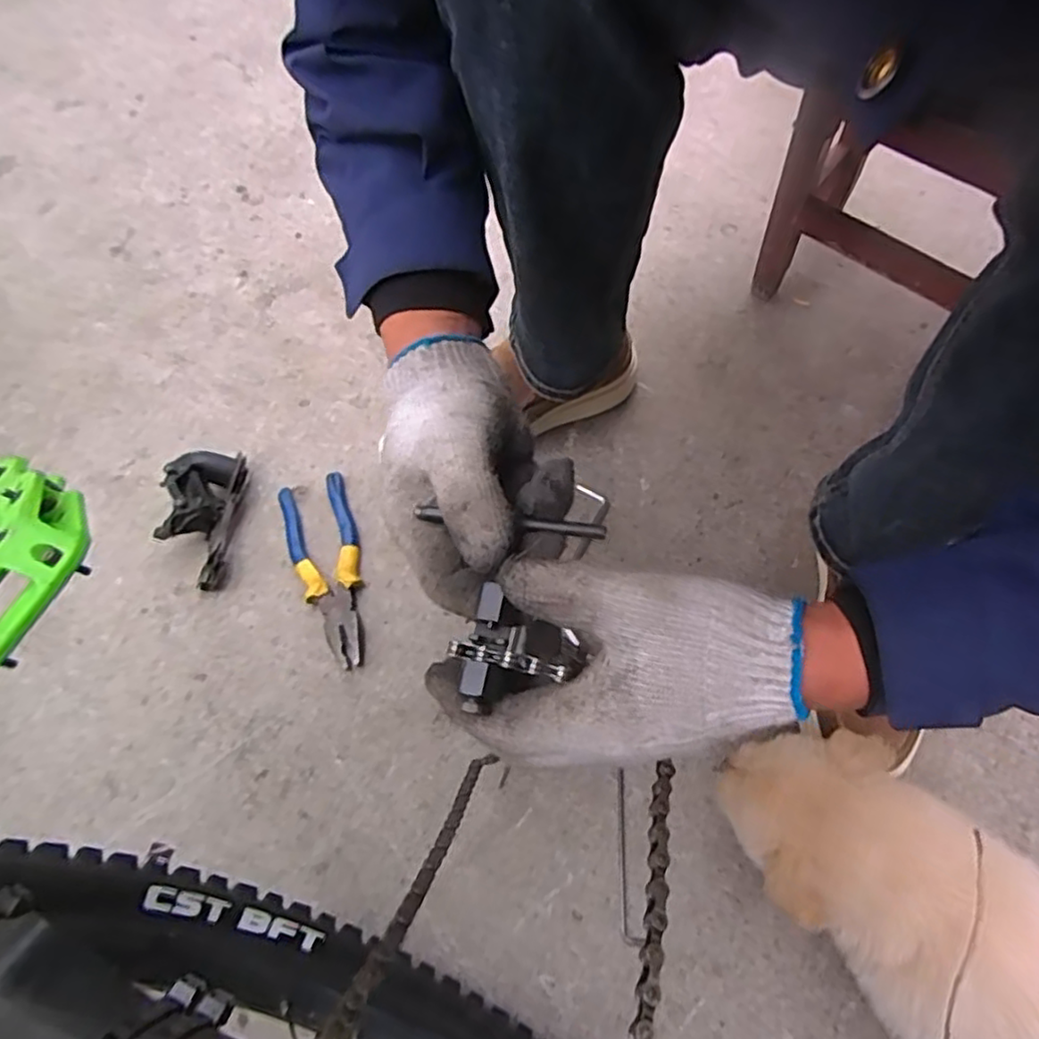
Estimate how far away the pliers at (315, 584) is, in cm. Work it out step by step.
Edges: (292, 490), (342, 668)
True size across the view ≈ 17.8 cm
Size in the image = √((342 - 292)² + (668 - 490)²) = 185 px
Focal length ≈ 670 px
Distance = focal length · true size / size in the image = 670 · 17.8 / 185 = 64.5 cm
